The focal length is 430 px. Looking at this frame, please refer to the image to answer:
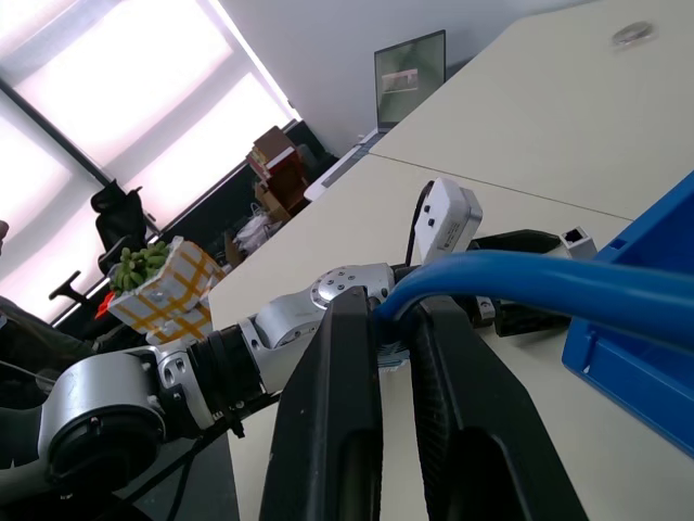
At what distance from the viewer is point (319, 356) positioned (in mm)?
71

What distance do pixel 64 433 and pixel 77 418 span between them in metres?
0.01

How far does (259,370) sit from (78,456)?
0.11m

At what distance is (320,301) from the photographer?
0.29 metres

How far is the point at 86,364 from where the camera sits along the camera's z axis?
0.901ft

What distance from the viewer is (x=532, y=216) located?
1.308ft

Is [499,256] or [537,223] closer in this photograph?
[499,256]

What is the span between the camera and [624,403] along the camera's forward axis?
8.31 inches

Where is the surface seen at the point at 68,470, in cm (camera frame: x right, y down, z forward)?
(-15.2, 11.8, 23.7)

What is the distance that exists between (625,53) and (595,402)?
454mm

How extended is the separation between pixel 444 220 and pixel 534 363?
0.411 ft

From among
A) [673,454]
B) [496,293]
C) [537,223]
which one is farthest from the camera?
[537,223]

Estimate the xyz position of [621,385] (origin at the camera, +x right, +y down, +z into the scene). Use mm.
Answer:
(140, 62, 209)

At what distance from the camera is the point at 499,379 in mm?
65

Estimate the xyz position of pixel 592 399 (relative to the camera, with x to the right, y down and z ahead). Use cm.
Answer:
(15.0, 8.3, 25.1)

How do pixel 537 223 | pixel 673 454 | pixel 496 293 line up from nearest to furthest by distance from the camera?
1. pixel 496 293
2. pixel 673 454
3. pixel 537 223

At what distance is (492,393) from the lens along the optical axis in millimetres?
63

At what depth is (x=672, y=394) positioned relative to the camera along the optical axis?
0.608 feet

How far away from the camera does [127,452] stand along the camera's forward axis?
25.0cm

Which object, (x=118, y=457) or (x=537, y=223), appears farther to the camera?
(x=537, y=223)

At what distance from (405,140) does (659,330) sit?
0.74m

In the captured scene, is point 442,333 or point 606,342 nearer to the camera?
point 442,333

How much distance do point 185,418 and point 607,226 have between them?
34.2cm
